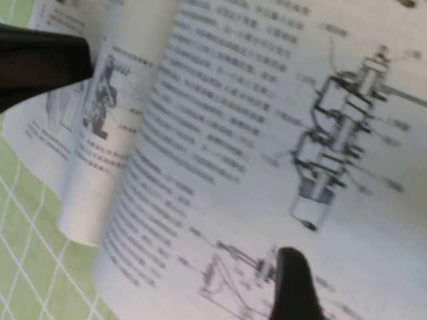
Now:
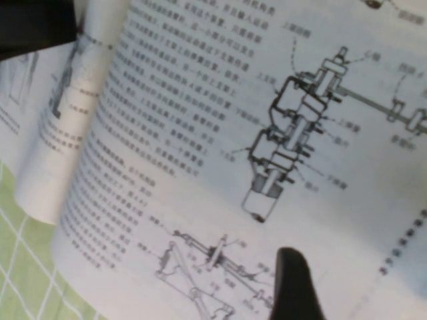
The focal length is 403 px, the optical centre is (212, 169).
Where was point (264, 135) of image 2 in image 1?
[308, 136]
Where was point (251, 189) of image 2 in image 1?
[299, 195]
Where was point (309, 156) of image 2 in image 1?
[358, 157]
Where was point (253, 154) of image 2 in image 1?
[298, 157]
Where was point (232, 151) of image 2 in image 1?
[275, 155]
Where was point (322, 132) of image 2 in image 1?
[370, 131]
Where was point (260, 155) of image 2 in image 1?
[305, 157]
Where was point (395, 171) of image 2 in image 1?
out of view
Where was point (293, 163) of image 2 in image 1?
[342, 165]
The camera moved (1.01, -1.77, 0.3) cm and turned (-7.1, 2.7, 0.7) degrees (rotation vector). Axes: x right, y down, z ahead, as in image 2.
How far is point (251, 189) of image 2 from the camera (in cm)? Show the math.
Same point in image 1: (299, 195)
Lens distortion: small
With the camera's turn undone = (299, 195) rotated by (7.1, -2.7, -0.7) degrees = (279, 144)
Parallax in y = 144 − 189 = -45 px
Pixels from centre = 144 − 169 = -25 px
Depth = (focal length × move down − pixels from centre × move ahead) / parallax = (403 × (-1.77) − (-25) × 0.3) / (-45) = (-713.31 − (-7.5)) / (-45) = -705.81 / (-45) = 15.7 cm
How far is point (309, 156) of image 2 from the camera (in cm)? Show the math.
Same point in image 1: (358, 157)
Lens distortion: small
With the camera's turn undone = (358, 157) rotated by (7.1, -2.7, -0.7) degrees = (338, 105)
Parallax in y = 105 − 156 = -51 px
Pixels from centre = 105 − 169 = -64 px
Depth = (focal length × move down − pixels from centre × move ahead) / parallax = (403 × (-1.77) − (-64) × 0.3) / (-51) = (-713.31 − (-19.2)) / (-51) = -694.11 / (-51) = 13.6 cm
